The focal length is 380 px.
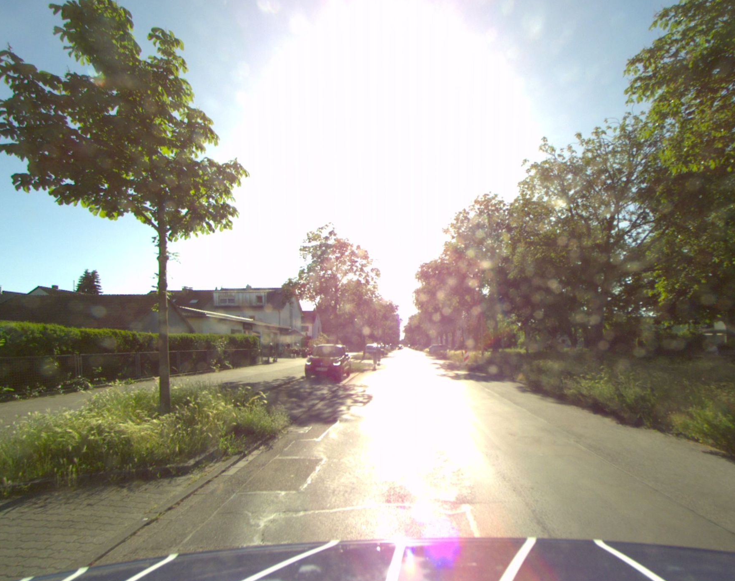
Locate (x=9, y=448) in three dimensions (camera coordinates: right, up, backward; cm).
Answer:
(-424, -191, -476)

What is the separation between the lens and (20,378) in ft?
33.7

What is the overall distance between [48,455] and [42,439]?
1.93ft

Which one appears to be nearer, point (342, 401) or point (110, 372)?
point (342, 401)

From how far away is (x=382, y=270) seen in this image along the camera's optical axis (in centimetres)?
2225

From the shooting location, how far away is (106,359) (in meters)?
13.0

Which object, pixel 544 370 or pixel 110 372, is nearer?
pixel 544 370

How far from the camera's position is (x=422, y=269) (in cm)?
3298

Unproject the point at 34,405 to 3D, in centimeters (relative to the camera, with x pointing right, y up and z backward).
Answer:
(-816, -289, -996)

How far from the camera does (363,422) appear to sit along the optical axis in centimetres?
794

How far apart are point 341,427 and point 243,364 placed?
56.4 feet

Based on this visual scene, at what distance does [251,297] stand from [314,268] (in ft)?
113

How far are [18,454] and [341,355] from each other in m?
13.1

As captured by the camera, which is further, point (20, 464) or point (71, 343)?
point (71, 343)

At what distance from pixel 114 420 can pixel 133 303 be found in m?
19.9

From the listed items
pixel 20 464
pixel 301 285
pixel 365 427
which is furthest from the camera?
pixel 301 285

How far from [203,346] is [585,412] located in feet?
55.7

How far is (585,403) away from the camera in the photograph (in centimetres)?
837

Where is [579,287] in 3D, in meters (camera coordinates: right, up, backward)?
(19.21, 0.24, -33.19)

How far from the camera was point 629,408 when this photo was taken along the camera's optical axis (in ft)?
23.9

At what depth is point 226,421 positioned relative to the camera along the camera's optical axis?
6.12m

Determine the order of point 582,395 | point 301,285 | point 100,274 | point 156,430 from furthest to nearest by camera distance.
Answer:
point 100,274, point 301,285, point 582,395, point 156,430

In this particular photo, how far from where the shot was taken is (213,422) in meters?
6.09
